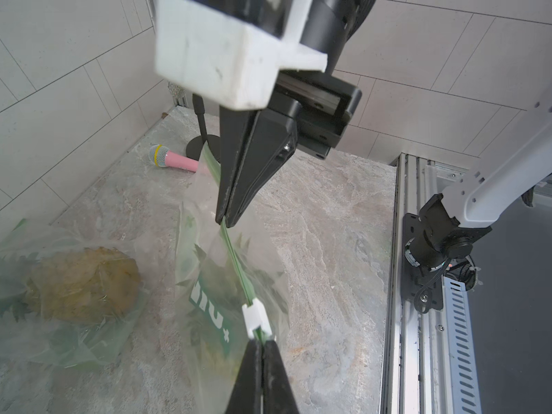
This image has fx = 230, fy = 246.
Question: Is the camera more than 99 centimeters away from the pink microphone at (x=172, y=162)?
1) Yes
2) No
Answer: 2

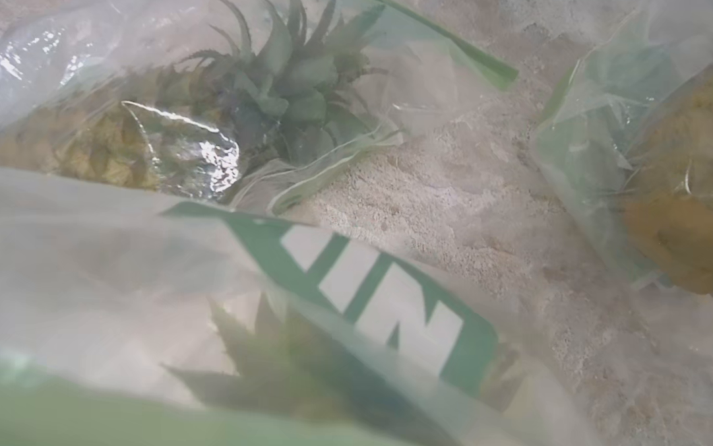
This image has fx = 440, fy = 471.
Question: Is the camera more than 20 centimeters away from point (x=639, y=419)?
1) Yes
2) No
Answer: 1

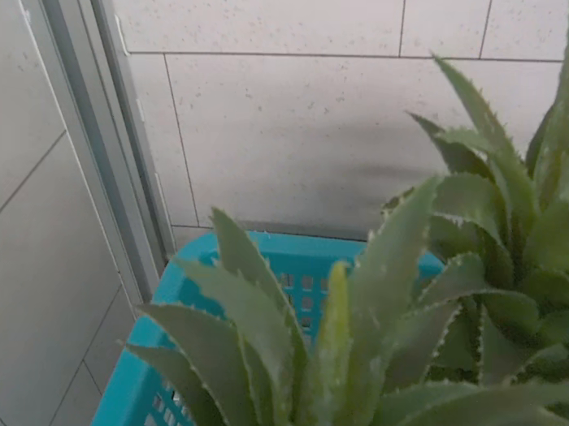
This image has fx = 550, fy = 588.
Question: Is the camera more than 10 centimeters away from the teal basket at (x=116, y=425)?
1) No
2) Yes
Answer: 2

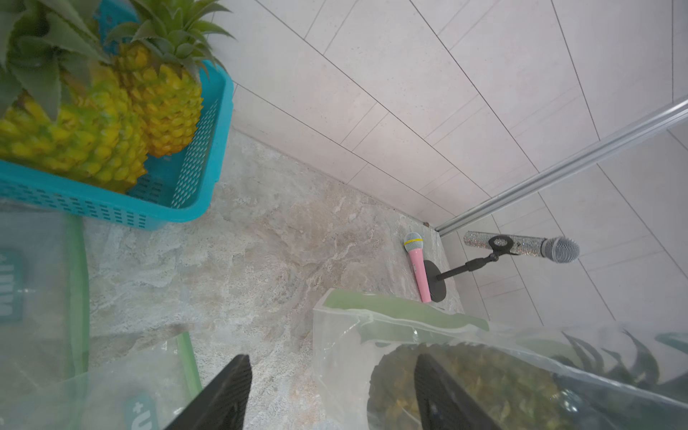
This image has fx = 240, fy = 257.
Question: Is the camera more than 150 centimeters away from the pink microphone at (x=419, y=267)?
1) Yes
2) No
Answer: 2

